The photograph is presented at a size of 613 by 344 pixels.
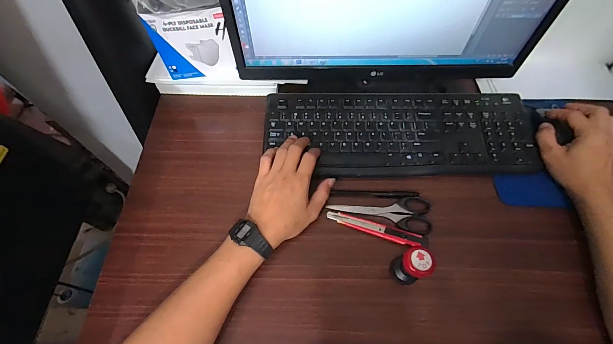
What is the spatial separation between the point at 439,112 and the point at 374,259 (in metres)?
0.272

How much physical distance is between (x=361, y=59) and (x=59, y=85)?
615 mm

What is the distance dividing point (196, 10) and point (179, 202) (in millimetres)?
279

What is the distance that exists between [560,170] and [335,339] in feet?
1.359

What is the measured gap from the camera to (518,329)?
371 millimetres

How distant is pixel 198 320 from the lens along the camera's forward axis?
32.4 centimetres

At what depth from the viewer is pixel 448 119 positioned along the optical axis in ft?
1.595

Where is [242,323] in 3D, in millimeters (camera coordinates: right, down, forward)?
(-81, 194, 367)

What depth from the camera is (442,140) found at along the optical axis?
47.0 centimetres

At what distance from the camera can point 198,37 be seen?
0.442 m

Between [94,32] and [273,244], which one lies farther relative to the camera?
[94,32]

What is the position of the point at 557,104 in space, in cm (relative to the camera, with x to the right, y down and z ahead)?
(45.5, -12.3, 52.0)

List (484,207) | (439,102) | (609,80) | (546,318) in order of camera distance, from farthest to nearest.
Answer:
(609,80) → (439,102) → (484,207) → (546,318)

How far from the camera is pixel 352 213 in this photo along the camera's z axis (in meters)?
0.434

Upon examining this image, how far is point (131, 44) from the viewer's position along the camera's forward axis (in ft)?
1.604

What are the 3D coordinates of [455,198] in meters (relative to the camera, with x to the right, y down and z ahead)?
(0.230, 0.041, 0.445)

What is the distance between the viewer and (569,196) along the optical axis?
16.89 inches

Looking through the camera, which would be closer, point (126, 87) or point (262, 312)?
point (262, 312)

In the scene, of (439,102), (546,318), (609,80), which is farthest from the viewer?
(609,80)

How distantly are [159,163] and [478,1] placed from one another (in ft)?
1.727

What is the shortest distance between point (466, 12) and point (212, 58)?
1.256 ft

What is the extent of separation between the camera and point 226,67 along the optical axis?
50.2 cm

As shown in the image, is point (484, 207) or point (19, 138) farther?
point (19, 138)
